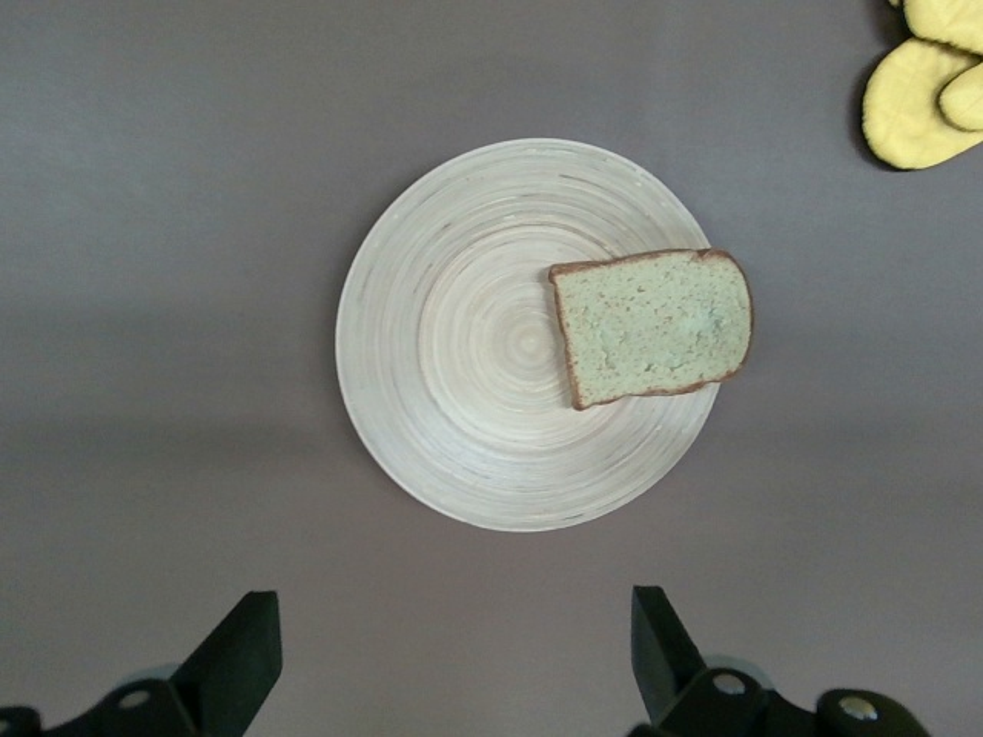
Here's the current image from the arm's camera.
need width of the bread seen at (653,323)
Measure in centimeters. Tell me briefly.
The bread seen at (653,323) measures 14.0 centimeters across.
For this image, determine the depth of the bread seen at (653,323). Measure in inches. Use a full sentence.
Along the camera's viewing axis, the bread seen at (653,323) is 17.8 inches out.
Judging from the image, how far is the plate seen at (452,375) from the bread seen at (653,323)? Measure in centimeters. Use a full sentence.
The 3D distance between the plate seen at (452,375) and the bread seen at (653,323) comes to 16.1 centimeters.
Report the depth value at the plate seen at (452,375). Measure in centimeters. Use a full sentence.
In camera coordinates, the plate seen at (452,375) has a depth of 47.5 centimeters.
